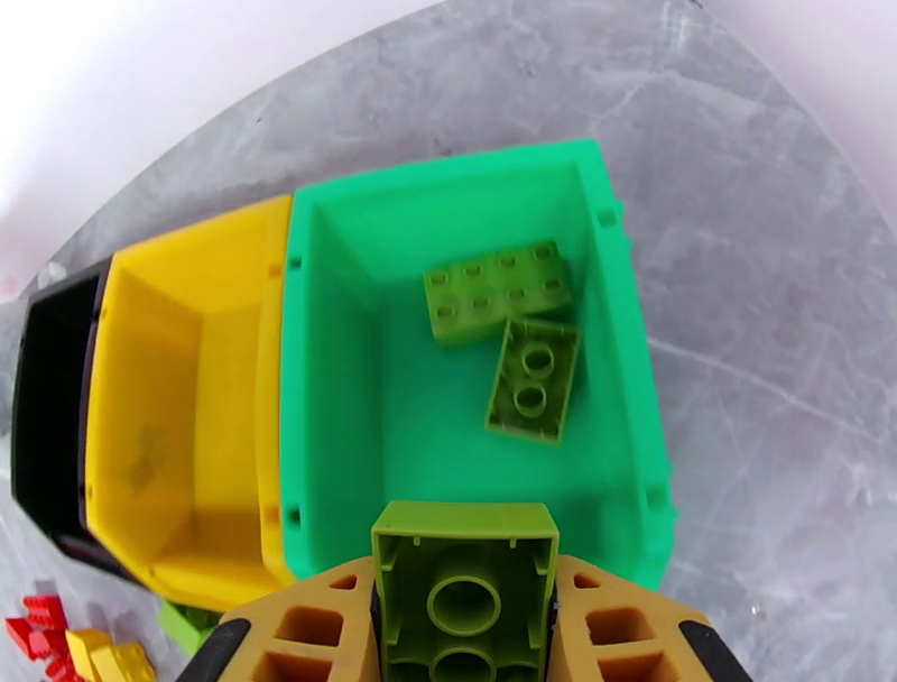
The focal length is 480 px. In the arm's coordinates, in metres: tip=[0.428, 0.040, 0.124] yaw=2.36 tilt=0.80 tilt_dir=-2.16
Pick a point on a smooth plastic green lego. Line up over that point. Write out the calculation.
Smooth plastic green lego: pixel (465, 571)
Spot straight below the gripper: (470, 580)
Offset right in the picture ≈ 0.004 m
Offset up in the picture ≈ 0.006 m
Picture right, in the arm's axes = (cos(yaw), sin(yaw)) = (cos(2.36), sin(2.36)) = (-0.710, 0.704)
Picture up, in the arm's axes = (-sin(yaw), cos(yaw)) = (-0.704, -0.710)
Move = offset right * picture right + offset up * picture up = 0.004 * (-0.710, 0.704) + 0.006 * (-0.704, -0.710) = (-0.007, -0.001) m
Goal = tip + move = (0.428, 0.040) + (-0.007, -0.001) = (0.421, 0.039) m
Length of the move = sqrt((-0.007)^2 + (-0.001)^2) = 0.007 m
Lined up before moving (within 0.02 m)? 0.007 < 0.02, so yes
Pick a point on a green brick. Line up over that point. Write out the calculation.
Green brick: pixel (534, 375)
Spot straight below the gripper: (470, 580)
Offset right in the picture ≈ 0.010 m
Offset up in the picture ≈ 0.065 m
Picture right, in the arm's axes = (cos(yaw), sin(yaw)) = (cos(2.36), sin(2.36)) = (-0.710, 0.704)
Picture up, in the arm's axes = (-sin(yaw), cos(yaw)) = (-0.704, -0.710)
Move = offset right * picture right + offset up * picture up = 0.010 * (-0.710, 0.704) + 0.065 * (-0.704, -0.710) = (-0.053, -0.039) m
Goal = tip + move = (0.428, 0.040) + (-0.053, -0.039) = (0.375, 0.001) m
Length of the move = sqrt((-0.053)^2 + (-0.039)^2) = 0.066 m
Lined up before moving (within 0.02 m)? 0.066 >= 0.02, so no
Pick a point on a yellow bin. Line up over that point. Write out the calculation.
Yellow bin: pixel (185, 379)
Spot straight below the gripper: (470, 580)
Offset right in the picture ≈ -0.183 m
Offset up in the picture ≈ 0.072 m
Picture right, in the arm's axes = (cos(yaw), sin(yaw)) = (cos(2.36), sin(2.36)) = (-0.710, 0.704)
Picture up, in the arm's axes = (-sin(yaw), cos(yaw)) = (-0.704, -0.710)
Move = offset right * picture right + offset up * picture up = -0.183 * (-0.710, 0.704) + 0.072 * (-0.704, -0.710) = (0.079, -0.180) m
Goal = tip + move = (0.428, 0.040) + (0.079, -0.180) = (0.507, -0.140) m
Length of the move = sqrt(0.079^2 + (-0.180)^2) = 0.197 m
Lined up before moving (within 0.02 m)? 0.197 >= 0.02, so no
